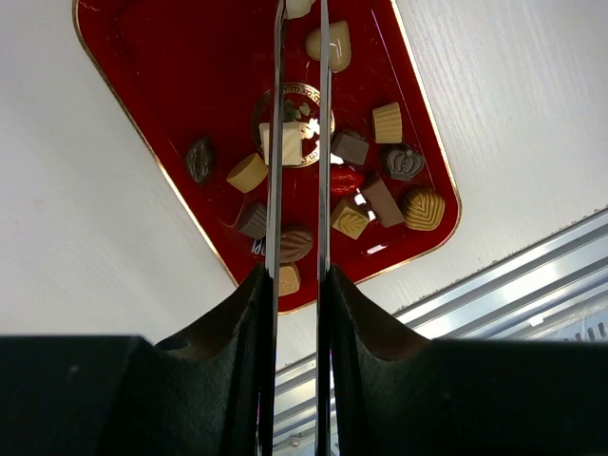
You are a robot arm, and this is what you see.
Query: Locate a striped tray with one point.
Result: This image doesn't seem to have a striped tray in it.
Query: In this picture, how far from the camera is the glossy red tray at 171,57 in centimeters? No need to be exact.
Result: I'd say 23 cm.
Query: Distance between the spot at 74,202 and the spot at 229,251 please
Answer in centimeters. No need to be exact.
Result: Roughly 11 cm.
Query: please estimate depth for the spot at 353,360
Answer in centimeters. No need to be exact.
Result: Its depth is about 7 cm.
